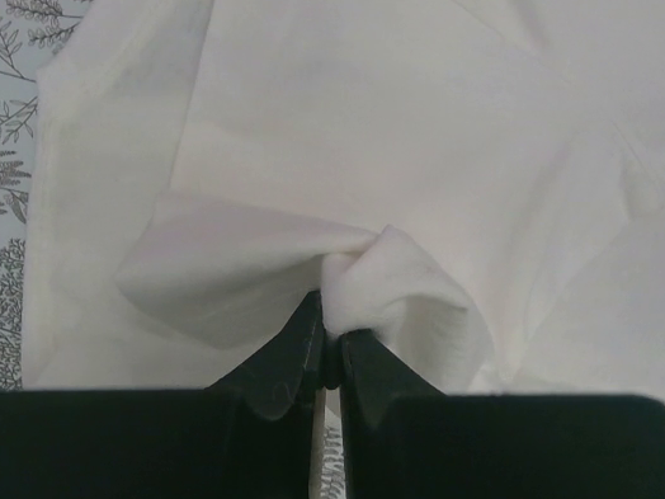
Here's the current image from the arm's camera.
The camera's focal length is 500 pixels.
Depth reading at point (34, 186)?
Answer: Approximately 23.5 cm.
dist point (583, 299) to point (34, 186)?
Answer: Approximately 27.9 cm.
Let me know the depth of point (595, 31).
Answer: Approximately 24.5 cm.
